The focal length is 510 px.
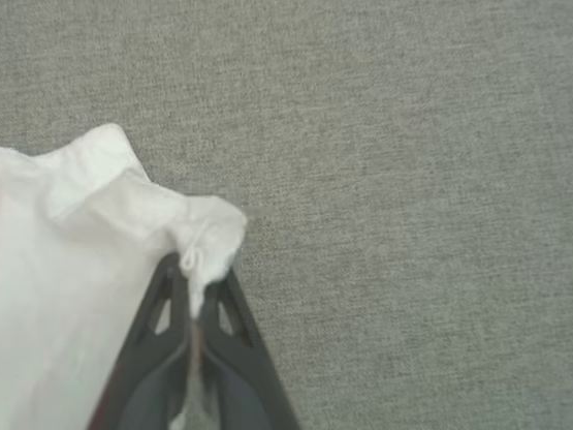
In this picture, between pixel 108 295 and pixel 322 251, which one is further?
pixel 322 251

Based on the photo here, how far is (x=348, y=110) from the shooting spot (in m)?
0.183

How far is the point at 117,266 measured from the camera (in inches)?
5.10

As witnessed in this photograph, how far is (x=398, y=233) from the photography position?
174 mm

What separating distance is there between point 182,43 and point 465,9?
4.06 inches

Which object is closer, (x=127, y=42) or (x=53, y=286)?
(x=53, y=286)

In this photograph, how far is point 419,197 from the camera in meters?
0.178

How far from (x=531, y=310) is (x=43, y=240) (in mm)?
151

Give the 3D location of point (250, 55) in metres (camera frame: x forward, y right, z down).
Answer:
(0.184, -0.013, -0.057)

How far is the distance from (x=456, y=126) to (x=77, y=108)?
0.131 metres

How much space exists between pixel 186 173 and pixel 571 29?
0.483ft

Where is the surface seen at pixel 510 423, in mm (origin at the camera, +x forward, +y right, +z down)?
(166, 65, 62)

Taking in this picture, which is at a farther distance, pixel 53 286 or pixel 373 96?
pixel 373 96

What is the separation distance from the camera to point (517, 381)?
16.9 centimetres

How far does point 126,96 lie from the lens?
0.174 m

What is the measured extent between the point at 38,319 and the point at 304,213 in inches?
3.53

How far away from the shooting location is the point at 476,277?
0.174m

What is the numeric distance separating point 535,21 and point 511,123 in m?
0.043

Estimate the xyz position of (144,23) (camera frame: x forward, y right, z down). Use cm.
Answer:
(18.3, -5.3, -7.2)

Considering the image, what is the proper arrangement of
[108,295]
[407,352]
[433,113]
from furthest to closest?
[433,113], [407,352], [108,295]

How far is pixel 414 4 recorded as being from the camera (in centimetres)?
19.8

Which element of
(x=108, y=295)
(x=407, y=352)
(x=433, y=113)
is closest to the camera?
(x=108, y=295)

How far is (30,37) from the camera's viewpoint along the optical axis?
177 millimetres
